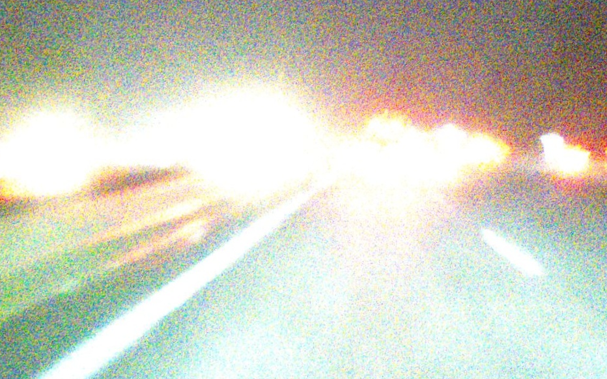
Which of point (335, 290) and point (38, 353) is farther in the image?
point (335, 290)

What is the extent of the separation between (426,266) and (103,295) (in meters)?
4.01

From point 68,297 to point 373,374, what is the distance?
4566mm

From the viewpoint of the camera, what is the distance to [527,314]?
9.57m

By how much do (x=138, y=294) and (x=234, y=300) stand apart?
103cm

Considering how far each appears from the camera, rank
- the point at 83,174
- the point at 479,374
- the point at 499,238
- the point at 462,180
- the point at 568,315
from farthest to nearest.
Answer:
1. the point at 462,180
2. the point at 83,174
3. the point at 499,238
4. the point at 568,315
5. the point at 479,374

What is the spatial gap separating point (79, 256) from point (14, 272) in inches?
72.3

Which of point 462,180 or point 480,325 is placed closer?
point 480,325

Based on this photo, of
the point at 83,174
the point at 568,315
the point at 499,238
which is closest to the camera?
the point at 568,315

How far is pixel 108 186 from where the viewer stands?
20.6 m

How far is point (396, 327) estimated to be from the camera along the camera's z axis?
8.98 meters

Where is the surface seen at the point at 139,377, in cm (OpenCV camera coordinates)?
(-108, 119, 721)

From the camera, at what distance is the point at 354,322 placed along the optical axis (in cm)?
912

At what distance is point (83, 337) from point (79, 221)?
3.78 metres

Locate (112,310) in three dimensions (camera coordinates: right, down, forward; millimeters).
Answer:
(-1721, 1047, 9834)

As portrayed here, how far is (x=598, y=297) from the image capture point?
10.4 m

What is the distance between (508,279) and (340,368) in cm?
499

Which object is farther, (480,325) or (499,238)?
(499,238)

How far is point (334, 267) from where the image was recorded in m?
12.8

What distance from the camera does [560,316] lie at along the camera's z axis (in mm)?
9284

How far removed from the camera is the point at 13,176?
15.3 metres

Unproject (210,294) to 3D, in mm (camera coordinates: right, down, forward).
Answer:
(-922, 1006, 10791)

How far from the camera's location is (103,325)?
8.88 meters
